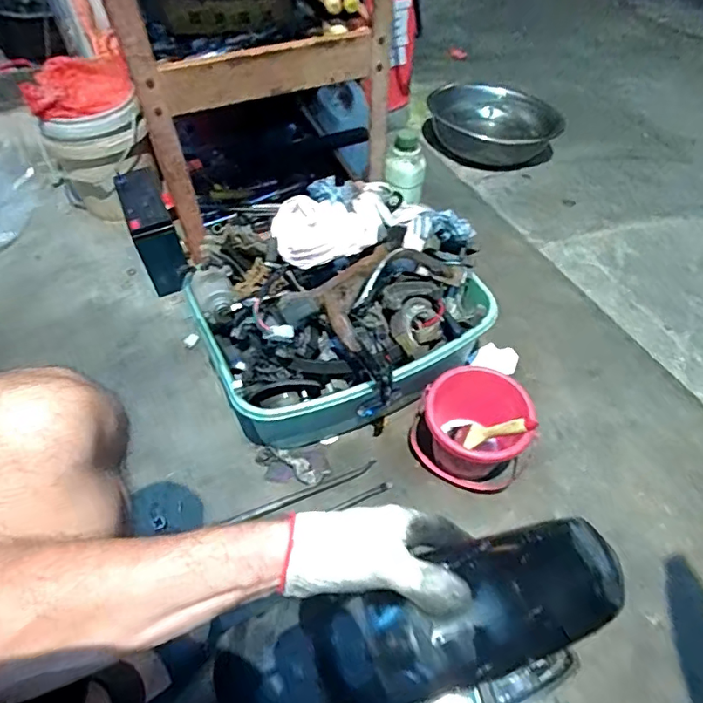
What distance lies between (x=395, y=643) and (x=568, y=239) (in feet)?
3.543

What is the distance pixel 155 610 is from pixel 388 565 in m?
0.149

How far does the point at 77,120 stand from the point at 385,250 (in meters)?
0.724

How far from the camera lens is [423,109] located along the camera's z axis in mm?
1718

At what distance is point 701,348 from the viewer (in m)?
1.009

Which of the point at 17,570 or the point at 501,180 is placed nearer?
the point at 17,570

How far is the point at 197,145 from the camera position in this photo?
3.747 feet

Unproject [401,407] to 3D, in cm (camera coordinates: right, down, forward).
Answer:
(8.7, 9.7, 88.7)

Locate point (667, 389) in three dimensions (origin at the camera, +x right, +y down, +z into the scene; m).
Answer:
(0.566, 0.068, 0.920)

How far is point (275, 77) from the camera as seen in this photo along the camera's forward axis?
72.9cm

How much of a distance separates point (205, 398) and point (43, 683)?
627mm

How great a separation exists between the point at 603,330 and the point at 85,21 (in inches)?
51.59

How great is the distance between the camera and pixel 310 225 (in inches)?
28.41

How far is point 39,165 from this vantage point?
4.421 feet

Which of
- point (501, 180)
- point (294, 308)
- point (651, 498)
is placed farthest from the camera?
point (501, 180)

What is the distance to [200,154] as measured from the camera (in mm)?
1118

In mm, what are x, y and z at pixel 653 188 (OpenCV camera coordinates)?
(846, -455, 1439)

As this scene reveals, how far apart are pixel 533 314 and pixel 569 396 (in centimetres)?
18.8

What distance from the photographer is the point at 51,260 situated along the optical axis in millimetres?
1125

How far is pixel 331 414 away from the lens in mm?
753

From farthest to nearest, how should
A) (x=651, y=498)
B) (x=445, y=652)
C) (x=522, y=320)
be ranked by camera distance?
(x=522, y=320) > (x=651, y=498) > (x=445, y=652)

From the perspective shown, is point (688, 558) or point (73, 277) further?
point (73, 277)

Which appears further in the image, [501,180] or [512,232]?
[501,180]
